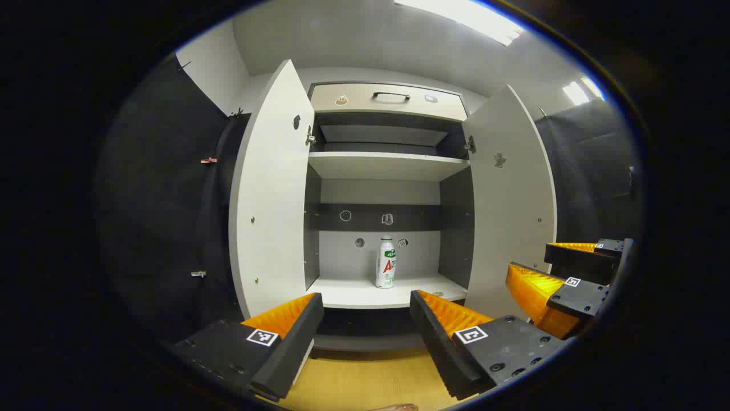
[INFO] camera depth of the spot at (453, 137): 56 cm.
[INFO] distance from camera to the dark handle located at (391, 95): 49 cm.
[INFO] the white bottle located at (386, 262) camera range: 56 cm.
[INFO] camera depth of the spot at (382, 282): 56 cm.
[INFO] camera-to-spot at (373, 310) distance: 69 cm.
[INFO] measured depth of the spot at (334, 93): 49 cm.
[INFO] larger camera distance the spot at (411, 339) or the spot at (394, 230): The spot at (394, 230).
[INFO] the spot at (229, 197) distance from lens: 84 cm.
